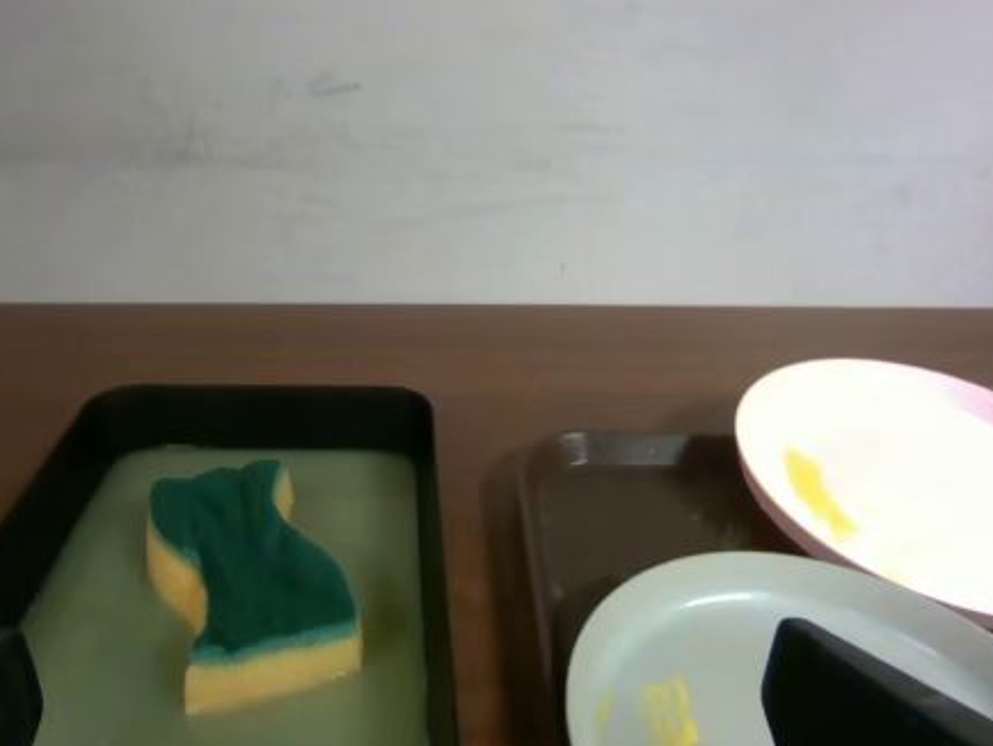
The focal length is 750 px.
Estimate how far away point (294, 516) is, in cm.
38.0
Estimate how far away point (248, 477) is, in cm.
35.1
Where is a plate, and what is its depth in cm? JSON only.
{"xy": [682, 628], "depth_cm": 32.0}
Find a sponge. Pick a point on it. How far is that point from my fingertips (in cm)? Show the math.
Where the fingertips would meet: pixel (398, 665), depth ≈ 9.5 cm
Sponge: pixel (245, 575), depth ≈ 30.0 cm
Ahead = object depth − fingertip depth = 30.0 − 9.5 = 20.5 cm
Right of the fingertips ≈ -6.4 cm
Down from the fingertips ≈ 3.6 cm
Straight-line distance = √(ahead² + right² + down²) = √(20.5² + (-6.4)² + 3.6²) = 21.8 cm
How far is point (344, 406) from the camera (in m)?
0.422
